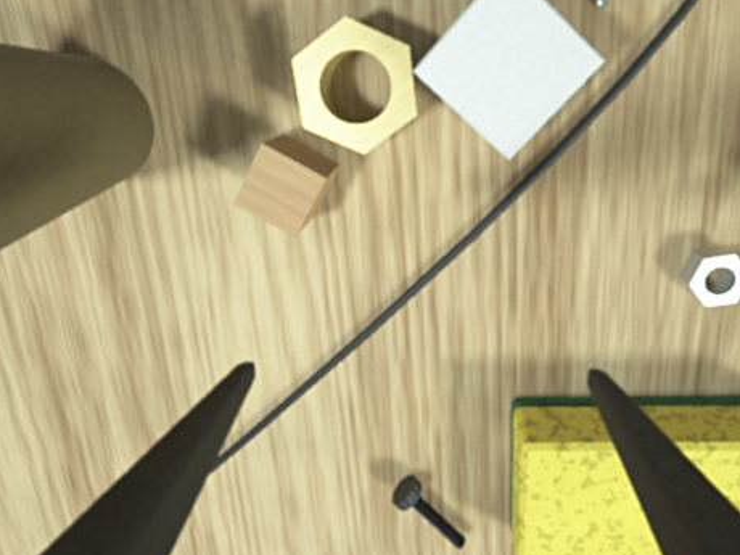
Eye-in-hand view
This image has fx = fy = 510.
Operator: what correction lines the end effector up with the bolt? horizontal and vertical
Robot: 1 cm left; 12 cm down
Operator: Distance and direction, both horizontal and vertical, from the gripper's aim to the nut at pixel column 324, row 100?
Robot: 3 cm left; 5 cm up
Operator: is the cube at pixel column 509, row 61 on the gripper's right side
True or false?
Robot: true
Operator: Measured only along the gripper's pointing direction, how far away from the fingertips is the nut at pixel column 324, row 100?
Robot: 8 cm
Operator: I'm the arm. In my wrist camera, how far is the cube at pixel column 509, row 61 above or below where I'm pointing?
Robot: 6 cm up
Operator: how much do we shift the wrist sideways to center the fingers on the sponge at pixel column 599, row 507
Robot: 7 cm right
